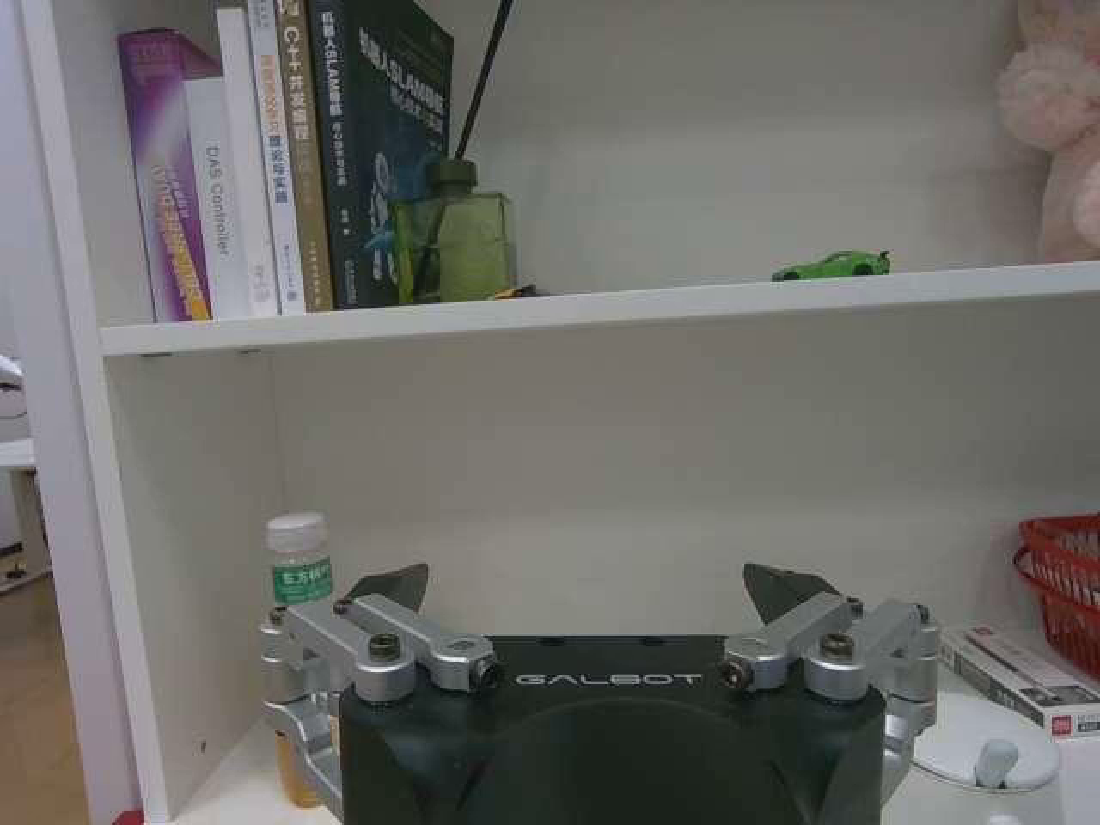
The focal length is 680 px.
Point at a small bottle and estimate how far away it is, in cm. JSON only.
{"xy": [456, 236], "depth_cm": 52.8}
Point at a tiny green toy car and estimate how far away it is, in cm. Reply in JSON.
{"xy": [843, 265], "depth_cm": 48.7}
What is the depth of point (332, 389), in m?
0.67
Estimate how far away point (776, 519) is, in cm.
67.1
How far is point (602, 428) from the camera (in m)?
0.67
